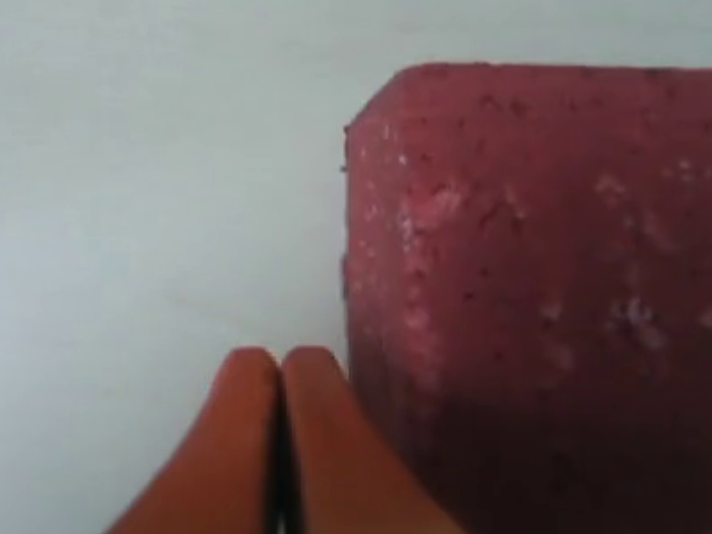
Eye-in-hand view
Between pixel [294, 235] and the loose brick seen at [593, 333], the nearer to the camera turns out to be the loose brick seen at [593, 333].
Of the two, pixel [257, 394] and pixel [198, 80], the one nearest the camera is pixel [257, 394].
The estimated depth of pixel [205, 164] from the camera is 16.9 cm.
